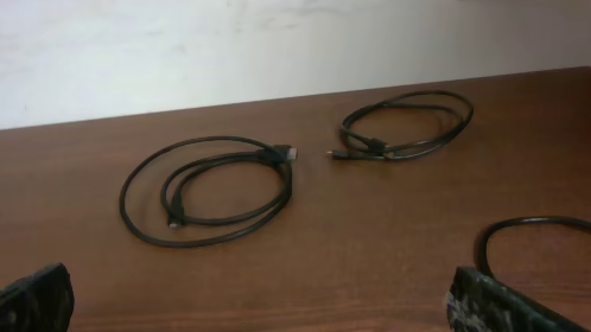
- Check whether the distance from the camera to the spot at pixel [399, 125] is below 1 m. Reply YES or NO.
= YES
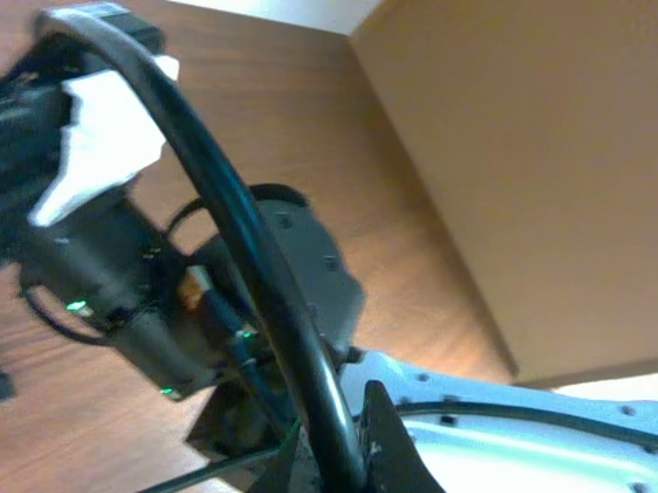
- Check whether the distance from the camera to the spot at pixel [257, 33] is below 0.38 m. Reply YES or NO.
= NO
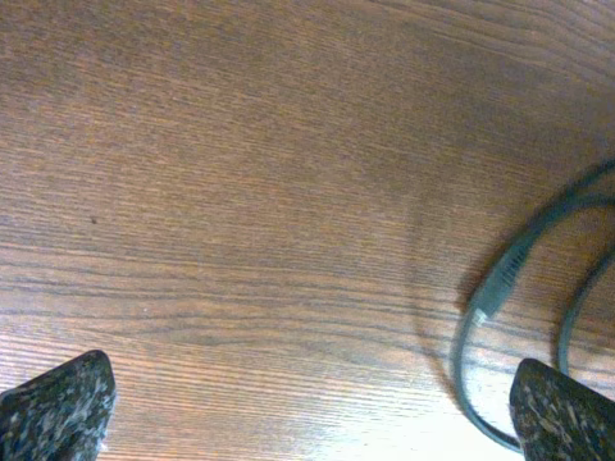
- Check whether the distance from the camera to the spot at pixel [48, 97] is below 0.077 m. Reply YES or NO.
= NO
